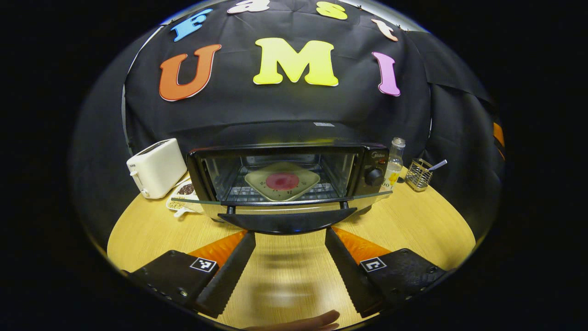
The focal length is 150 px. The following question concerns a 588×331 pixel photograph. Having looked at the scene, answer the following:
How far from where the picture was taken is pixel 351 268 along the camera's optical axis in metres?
0.069

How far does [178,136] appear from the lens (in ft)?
1.481

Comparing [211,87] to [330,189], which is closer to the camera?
[330,189]

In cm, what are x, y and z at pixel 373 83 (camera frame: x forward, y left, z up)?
(46.4, -35.4, 41.6)

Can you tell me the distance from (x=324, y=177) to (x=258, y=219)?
252mm

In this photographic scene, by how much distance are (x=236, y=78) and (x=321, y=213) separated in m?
0.555

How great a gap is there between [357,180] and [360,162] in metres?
0.039

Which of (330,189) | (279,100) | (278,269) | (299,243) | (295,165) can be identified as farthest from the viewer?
(279,100)

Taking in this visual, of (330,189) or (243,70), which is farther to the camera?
(243,70)

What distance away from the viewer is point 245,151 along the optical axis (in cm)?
18.7

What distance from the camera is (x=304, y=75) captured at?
444mm

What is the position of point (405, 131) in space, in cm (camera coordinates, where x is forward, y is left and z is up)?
(58.8, -60.7, 22.1)

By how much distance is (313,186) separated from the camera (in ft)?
1.030

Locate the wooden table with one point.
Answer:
[413, 220]

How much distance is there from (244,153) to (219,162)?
0.100 metres

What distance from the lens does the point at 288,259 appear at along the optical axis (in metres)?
0.209

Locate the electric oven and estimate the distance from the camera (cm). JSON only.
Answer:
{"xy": [285, 177], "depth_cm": 33.9}

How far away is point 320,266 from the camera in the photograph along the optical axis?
193mm

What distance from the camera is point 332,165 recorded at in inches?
12.36
